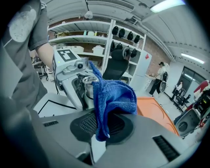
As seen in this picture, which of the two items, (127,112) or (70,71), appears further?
(70,71)

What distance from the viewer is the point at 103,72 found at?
4.466 feet

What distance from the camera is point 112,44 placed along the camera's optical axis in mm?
990

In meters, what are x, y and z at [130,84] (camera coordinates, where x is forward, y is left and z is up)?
(1.669, -0.938, -0.038)

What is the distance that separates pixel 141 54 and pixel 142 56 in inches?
4.97

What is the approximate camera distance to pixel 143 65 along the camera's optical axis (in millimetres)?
1338

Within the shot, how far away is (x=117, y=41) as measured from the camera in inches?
38.68

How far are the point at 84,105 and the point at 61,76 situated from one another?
0.098 metres

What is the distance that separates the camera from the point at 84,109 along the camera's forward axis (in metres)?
0.097

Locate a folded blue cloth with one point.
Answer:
(113, 98)

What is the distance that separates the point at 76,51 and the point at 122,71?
127.6 centimetres

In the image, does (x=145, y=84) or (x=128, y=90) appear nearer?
(x=128, y=90)

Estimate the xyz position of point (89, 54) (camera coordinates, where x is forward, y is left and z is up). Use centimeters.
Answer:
(111.5, 37.8, 71.9)

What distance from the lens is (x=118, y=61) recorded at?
560 millimetres

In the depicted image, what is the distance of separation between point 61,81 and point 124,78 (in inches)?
69.67

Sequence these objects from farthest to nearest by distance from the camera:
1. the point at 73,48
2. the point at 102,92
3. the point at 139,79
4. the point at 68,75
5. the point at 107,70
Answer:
1. the point at 139,79
2. the point at 73,48
3. the point at 107,70
4. the point at 68,75
5. the point at 102,92

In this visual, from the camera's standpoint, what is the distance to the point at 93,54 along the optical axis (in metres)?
1.128

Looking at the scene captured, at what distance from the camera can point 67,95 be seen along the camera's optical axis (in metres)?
0.102
